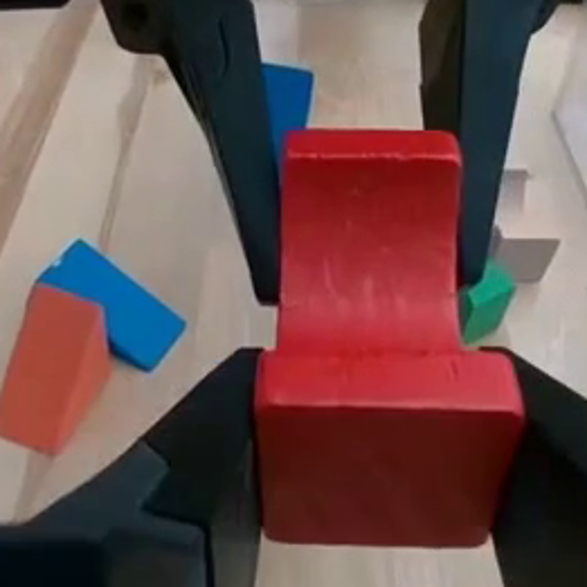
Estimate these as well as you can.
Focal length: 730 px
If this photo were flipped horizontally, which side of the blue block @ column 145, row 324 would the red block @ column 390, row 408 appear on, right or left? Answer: left
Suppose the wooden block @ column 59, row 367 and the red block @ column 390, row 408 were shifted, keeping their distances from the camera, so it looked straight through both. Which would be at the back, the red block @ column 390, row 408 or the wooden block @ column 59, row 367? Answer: the wooden block
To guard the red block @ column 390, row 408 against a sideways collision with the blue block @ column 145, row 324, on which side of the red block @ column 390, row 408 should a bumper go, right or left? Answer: left
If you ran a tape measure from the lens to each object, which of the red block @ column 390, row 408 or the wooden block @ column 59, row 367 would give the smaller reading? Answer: the red block
